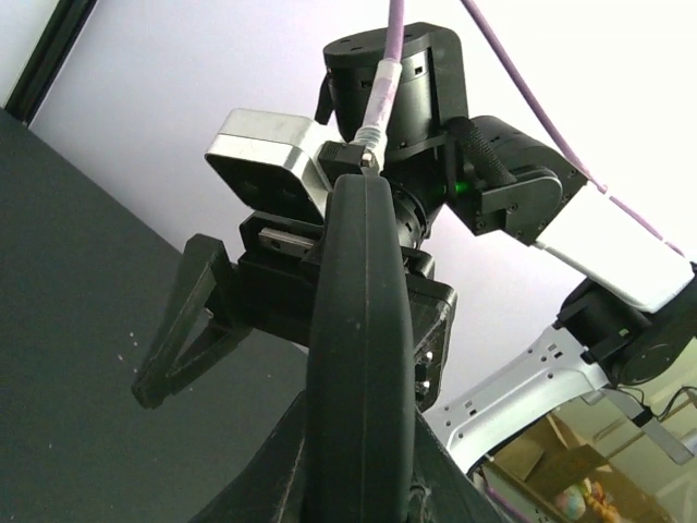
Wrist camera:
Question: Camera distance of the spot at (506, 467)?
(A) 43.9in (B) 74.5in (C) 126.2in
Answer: C

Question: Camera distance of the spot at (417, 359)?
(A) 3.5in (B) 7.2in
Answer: B

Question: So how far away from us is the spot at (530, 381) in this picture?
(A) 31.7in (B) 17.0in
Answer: B

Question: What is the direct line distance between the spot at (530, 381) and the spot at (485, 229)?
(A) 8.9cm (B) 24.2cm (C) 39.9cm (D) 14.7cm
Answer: B

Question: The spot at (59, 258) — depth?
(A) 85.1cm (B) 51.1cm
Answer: B

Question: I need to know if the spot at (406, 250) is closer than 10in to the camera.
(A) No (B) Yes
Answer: B

